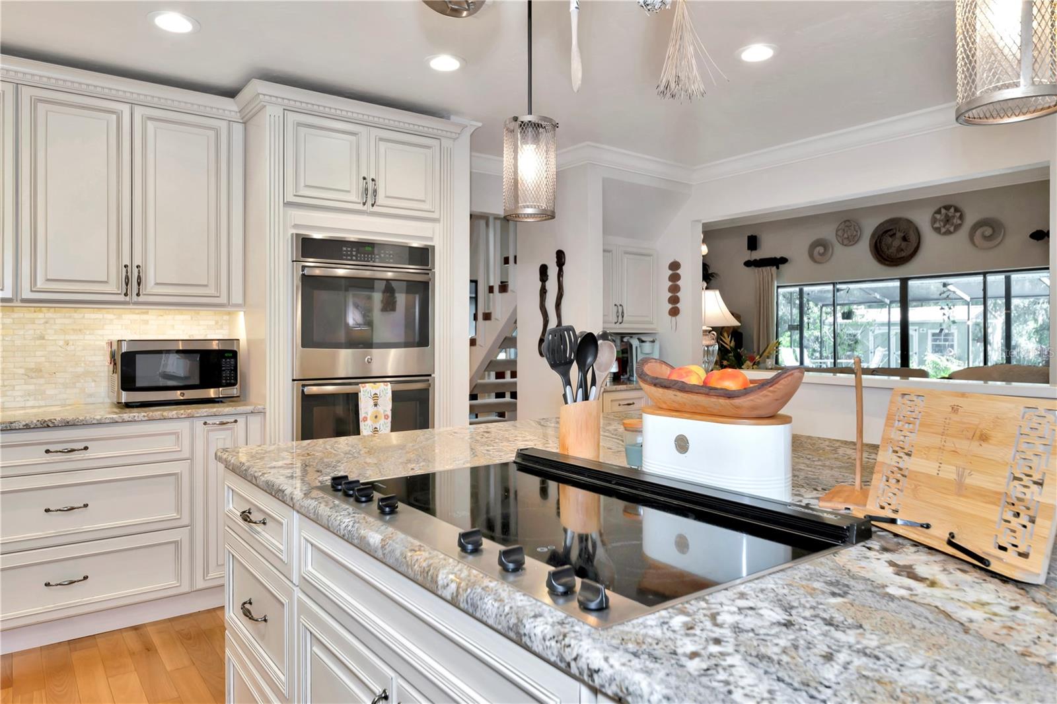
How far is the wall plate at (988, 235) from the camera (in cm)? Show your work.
Edge pixels: (968, 232), (1005, 232)
True size ~ 39.4 cm
Apparent size = 1005 - 968 = 37 px
Focal length ~ 670 px
Distance from the camera = focal length * true size / apparent size = 670 * 39.4 / 37 = 713.5 cm
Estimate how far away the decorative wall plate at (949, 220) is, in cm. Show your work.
Edge pixels: (930, 219), (964, 219)
True size ~ 38.5 cm
Apparent size = 964 - 930 = 34 px
Distance from the camera = focal length * true size / apparent size = 670 * 38.5 / 34 = 758.7 cm
